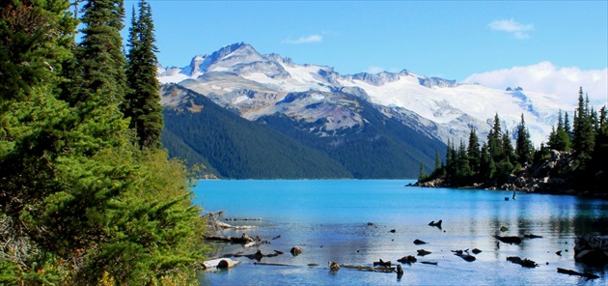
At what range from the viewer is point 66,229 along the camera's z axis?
15359 millimetres

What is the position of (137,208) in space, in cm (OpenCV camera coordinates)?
(-457, 179, 1627)

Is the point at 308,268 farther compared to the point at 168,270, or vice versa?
the point at 308,268

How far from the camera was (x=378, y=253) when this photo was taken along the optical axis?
192ft

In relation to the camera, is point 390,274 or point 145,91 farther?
point 145,91

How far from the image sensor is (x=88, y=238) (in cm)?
1577

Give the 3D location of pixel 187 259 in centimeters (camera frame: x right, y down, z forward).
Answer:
(-334, 334, 1705)

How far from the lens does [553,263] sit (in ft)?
164

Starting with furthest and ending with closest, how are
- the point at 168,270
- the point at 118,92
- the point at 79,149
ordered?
the point at 118,92 → the point at 168,270 → the point at 79,149

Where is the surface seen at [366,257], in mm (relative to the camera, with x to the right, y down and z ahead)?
(5887, 10816, 56094)

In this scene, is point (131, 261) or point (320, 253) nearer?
point (131, 261)

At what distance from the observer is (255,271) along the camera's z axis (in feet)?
155

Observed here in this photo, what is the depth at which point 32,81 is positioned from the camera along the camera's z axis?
14.0m

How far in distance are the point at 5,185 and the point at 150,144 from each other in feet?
163

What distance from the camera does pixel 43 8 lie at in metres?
15.8

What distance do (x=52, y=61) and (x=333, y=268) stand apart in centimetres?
3638

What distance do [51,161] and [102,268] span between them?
126 inches

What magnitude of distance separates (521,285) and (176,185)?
28.0 m

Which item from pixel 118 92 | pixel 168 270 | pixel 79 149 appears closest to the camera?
pixel 79 149

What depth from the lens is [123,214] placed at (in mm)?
15500

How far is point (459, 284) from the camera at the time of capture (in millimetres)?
42750

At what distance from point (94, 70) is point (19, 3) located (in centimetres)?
3894

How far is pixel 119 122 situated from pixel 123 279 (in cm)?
427
